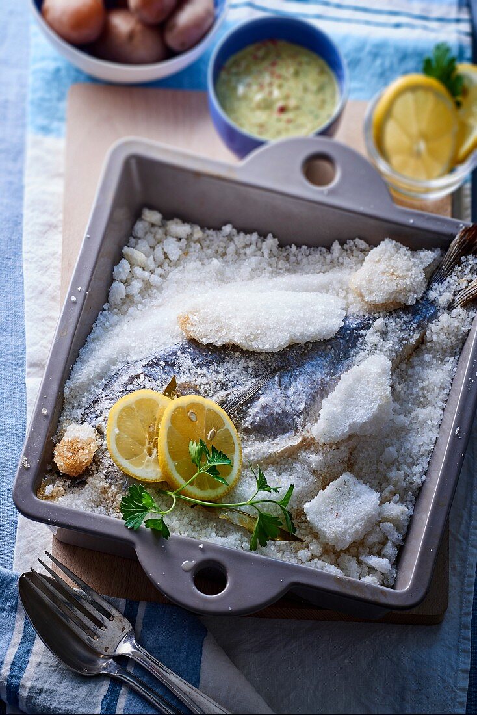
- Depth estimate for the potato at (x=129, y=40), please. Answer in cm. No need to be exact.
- 71cm
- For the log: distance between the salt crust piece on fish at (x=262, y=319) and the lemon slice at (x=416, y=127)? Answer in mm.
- 200mm
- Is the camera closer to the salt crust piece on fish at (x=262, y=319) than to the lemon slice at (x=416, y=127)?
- Yes
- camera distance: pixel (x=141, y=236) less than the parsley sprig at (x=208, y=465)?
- No
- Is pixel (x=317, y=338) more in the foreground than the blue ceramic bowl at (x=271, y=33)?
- Yes
